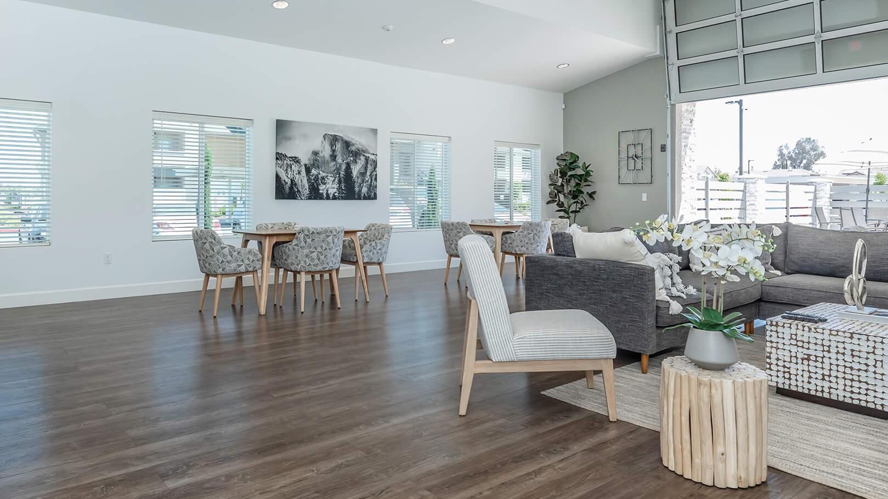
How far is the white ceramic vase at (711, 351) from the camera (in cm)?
246.5
